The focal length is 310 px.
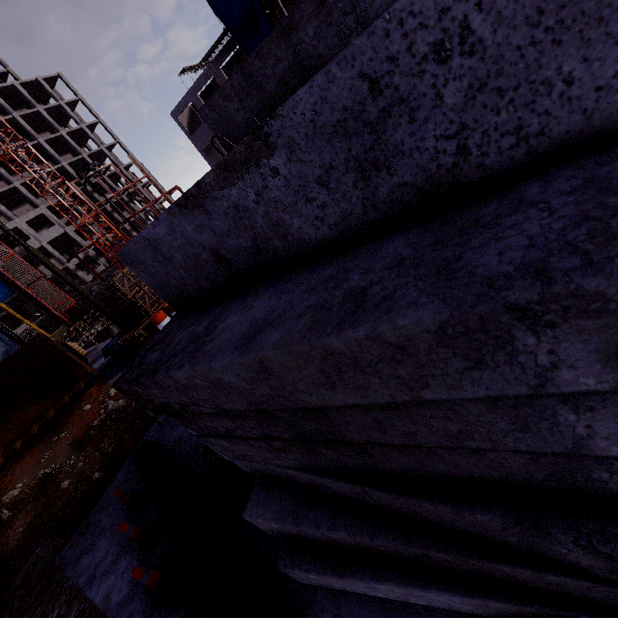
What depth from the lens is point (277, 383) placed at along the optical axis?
107cm

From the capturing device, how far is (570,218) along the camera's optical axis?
0.62 m

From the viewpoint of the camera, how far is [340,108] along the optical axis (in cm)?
89

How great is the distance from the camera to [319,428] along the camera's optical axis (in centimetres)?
127

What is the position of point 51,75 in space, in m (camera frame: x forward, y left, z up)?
(51.41, 42.81, 38.80)

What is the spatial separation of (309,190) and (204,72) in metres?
38.7

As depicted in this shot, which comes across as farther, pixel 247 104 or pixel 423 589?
pixel 247 104

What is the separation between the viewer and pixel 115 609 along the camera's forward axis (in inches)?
145

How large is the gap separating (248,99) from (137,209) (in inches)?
2563

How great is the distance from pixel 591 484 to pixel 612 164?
87 cm

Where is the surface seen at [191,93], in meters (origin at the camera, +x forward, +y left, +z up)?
(32.25, 12.24, 22.52)

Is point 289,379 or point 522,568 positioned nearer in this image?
point 289,379

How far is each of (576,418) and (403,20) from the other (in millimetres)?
1017

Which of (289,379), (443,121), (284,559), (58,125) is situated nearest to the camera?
(443,121)

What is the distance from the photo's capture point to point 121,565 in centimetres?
417

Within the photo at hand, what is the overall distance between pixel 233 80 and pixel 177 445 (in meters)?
5.58

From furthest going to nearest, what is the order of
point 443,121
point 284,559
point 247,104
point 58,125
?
1. point 58,125
2. point 247,104
3. point 284,559
4. point 443,121

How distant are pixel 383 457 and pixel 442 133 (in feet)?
3.79

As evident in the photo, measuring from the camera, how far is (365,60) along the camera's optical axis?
795mm

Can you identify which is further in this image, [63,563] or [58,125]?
[58,125]

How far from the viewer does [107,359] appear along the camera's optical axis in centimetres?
1502

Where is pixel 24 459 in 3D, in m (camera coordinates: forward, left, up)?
(10.28, 9.46, -5.00)

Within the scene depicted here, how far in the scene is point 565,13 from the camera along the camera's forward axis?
0.63 meters
